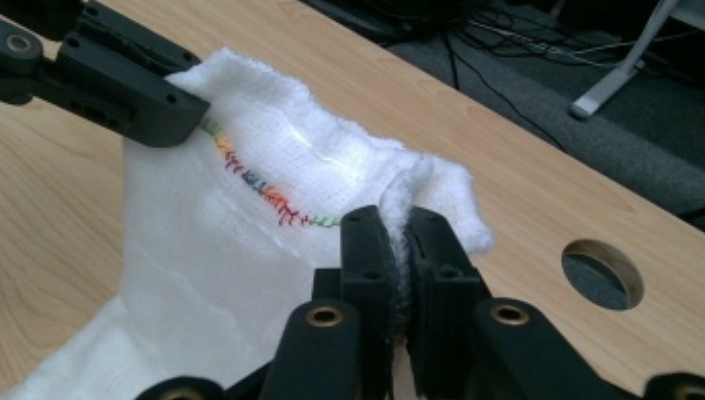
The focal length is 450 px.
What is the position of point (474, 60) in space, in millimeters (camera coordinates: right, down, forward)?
(445, -508, 1634)

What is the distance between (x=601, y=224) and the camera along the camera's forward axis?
0.291 m

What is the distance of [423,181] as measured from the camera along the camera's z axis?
0.366 ft

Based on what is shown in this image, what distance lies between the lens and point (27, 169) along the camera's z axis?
0.870 ft

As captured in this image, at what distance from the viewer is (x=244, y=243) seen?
4.79 inches

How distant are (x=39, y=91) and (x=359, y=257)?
0.098 m

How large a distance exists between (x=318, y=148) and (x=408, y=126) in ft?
0.730

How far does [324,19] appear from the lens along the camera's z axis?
41.6 cm

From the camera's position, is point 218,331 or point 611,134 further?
point 611,134

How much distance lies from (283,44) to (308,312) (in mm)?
354

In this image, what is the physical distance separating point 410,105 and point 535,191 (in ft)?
0.374

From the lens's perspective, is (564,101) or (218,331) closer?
(218,331)

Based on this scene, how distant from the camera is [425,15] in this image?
60.43 inches

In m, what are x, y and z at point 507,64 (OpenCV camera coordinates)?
(0.570, -0.498, 1.647)

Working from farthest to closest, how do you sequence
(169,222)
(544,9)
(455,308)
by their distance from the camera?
1. (544,9)
2. (169,222)
3. (455,308)

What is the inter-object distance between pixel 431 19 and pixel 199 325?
162.7cm

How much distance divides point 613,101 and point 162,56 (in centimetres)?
176.8

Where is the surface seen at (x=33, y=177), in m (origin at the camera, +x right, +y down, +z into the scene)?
(-0.188, -0.013, 0.262)

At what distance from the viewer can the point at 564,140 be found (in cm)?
140.1

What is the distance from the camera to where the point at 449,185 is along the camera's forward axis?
11.3 centimetres

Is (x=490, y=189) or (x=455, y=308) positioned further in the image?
(x=490, y=189)

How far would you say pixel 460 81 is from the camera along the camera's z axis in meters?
1.539

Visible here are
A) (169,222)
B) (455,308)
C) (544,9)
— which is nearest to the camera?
(455,308)
